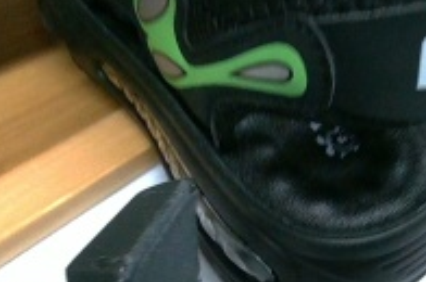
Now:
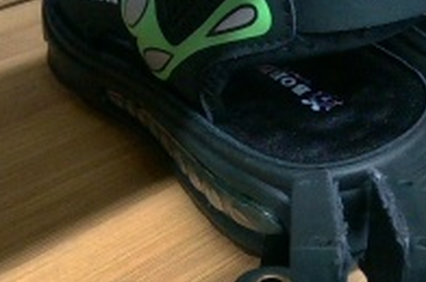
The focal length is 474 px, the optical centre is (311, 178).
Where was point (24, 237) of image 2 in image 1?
[4, 60]
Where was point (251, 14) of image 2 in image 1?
moved
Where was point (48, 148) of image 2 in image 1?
[6, 7]
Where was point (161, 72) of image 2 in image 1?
moved
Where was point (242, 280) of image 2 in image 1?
on the gripper
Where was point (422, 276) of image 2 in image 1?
on the gripper
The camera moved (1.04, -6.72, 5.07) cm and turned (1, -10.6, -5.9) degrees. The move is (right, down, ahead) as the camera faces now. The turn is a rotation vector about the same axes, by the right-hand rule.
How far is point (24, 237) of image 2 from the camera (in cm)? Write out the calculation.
Same point in image 1: (4, 60)
Lens distortion: small
With the camera's turn undone = (4, 60) rotated by (-1, 10.6, 5.9) degrees = (129, 55)
Disparity in y = 55 − 237 = -182 px
Pixels from centre = 55 − 178 = -123 px
Depth = (focal length × move down − pixels from centre × move ahead) / disparity = (474 × (-6.72) − (-123) × 5.07) / (-182) = (-3185.28 − (-623.61)) / (-182) = -2561.67 / (-182) = 14.1 cm
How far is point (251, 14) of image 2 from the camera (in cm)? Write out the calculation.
Same point in image 1: it moved, so can't triangulate
Estimated depth ≈ 8.8 cm
